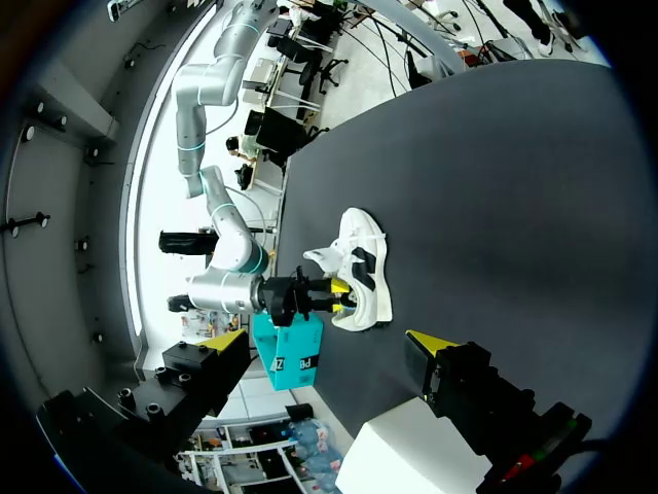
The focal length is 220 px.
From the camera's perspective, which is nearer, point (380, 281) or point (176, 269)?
point (380, 281)

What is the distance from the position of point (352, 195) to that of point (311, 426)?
2636 mm

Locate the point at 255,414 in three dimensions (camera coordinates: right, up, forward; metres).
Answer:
(-1.026, -2.321, 2.364)

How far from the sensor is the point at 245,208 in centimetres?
319.7

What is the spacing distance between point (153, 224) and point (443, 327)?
368.7cm

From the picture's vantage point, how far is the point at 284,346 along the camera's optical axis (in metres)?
0.638

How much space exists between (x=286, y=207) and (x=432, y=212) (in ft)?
2.878

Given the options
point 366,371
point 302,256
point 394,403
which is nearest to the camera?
point 394,403

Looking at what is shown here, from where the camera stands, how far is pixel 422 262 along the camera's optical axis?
387mm

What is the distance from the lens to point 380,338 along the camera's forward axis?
465 mm

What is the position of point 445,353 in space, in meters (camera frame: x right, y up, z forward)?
(0.045, -0.038, 0.067)

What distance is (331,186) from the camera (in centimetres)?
71.0

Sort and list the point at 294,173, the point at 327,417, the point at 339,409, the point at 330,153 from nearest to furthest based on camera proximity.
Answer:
the point at 339,409, the point at 330,153, the point at 294,173, the point at 327,417

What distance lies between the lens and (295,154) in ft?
3.546

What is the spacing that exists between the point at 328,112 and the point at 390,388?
2.966 metres

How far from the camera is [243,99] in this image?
2720 millimetres

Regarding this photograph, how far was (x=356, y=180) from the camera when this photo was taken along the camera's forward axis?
1.933 ft

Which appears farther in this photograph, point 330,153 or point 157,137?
point 157,137

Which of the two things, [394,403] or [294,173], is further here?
[294,173]

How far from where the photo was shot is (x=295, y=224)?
38.61 inches

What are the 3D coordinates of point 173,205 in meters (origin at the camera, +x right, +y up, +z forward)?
(-2.346, 0.721, 2.659)

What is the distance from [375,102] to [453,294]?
199.2 cm

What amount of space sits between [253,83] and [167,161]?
1.742 meters
